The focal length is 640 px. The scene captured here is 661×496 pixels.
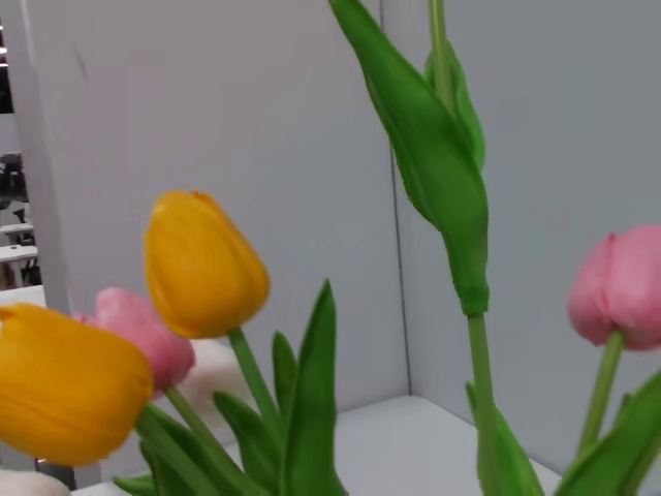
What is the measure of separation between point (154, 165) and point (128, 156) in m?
0.03

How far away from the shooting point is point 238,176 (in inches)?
28.65

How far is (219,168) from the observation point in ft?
2.36

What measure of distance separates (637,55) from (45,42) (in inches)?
20.87

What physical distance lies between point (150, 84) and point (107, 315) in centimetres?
49.8

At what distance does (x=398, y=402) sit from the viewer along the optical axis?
32.81 inches

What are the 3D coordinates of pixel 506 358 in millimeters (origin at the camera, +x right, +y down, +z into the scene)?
(206, 124, 690)

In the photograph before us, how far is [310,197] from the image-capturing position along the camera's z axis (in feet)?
2.52

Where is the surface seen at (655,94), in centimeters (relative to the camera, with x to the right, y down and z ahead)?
(25.4, -11.0, 48.2)

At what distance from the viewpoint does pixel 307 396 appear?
7.53 inches

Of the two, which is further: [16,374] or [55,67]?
[55,67]

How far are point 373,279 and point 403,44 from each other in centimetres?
28.8

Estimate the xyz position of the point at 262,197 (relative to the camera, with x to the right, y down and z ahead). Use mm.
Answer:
(-59, -51, 743)

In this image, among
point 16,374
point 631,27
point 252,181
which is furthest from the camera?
point 252,181

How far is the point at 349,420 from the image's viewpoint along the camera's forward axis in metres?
0.80

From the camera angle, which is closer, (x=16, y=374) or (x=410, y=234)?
(x=16, y=374)

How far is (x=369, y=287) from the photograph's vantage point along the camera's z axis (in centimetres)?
82.2

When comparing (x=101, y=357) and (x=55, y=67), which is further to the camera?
(x=55, y=67)

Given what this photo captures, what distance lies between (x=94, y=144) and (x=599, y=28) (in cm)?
48.1

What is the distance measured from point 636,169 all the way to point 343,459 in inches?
16.78

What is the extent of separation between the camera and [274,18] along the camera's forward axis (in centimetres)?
72.0

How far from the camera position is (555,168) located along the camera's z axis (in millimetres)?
582

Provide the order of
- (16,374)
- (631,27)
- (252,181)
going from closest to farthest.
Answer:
1. (16,374)
2. (631,27)
3. (252,181)
